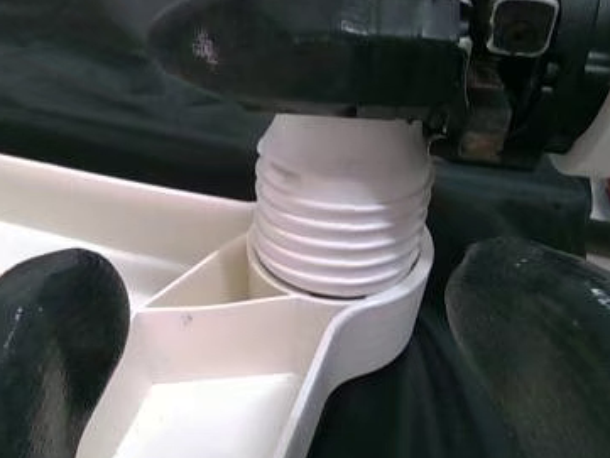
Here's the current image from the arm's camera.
The estimated distance from the surface at [154, 144] to the surface at [259, 327] is 13.6 centimetres.
The estimated distance from the surface at [526, 286] to the surface at [112, 355] is 5.5 centimetres.
The estimated distance from the surface at [261, 39] to the surface at [452, 436] is 12.7 centimetres.
The distance from the camera to the surface at [261, 39] is 13.2 centimetres.
Measured from the camera, the farther of the surface at [259, 327] and the surface at [526, 286] is the surface at [259, 327].
From where the picture was taken, the surface at [452, 436] is about 20.1 centimetres away.
